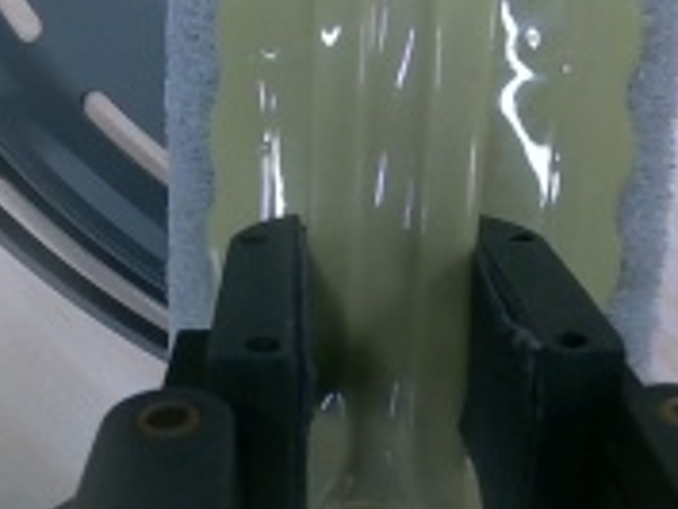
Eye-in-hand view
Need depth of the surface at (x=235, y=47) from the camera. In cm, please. 11.7 cm
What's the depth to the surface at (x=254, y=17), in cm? 11.2 cm
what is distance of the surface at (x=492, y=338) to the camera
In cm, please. 8.7 cm
